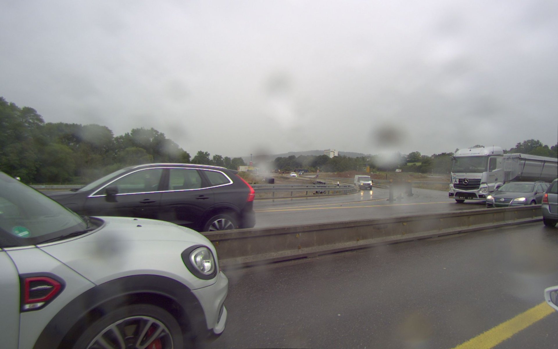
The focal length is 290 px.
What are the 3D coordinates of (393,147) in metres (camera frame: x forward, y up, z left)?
(23.05, 2.27, -9.01)

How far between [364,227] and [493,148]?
1677cm

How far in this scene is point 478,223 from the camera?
8.65m

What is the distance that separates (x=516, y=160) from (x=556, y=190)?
13524 millimetres

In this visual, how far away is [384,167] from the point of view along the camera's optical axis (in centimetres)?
2339

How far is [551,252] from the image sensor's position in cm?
855

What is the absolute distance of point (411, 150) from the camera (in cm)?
2259

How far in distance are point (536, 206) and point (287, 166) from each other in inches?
331

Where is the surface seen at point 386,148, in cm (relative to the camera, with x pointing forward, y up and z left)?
(2321, 221, -859)

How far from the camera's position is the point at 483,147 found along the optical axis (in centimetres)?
1807

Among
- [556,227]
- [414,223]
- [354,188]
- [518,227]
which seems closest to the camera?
[414,223]

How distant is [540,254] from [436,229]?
4.39 metres

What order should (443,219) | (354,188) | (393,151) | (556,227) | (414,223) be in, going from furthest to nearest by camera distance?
(354,188) > (393,151) > (556,227) > (443,219) > (414,223)

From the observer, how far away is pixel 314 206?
13729 millimetres

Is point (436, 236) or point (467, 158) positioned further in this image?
point (467, 158)

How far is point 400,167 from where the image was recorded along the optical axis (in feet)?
75.1

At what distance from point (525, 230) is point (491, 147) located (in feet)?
34.4

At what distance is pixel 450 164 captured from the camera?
1914 cm

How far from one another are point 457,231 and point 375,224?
10.0 feet

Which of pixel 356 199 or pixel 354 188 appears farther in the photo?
pixel 354 188

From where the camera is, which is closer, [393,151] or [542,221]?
[542,221]

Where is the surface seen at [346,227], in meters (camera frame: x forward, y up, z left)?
(5.83, -1.00, -1.33)

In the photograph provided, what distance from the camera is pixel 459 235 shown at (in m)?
7.79
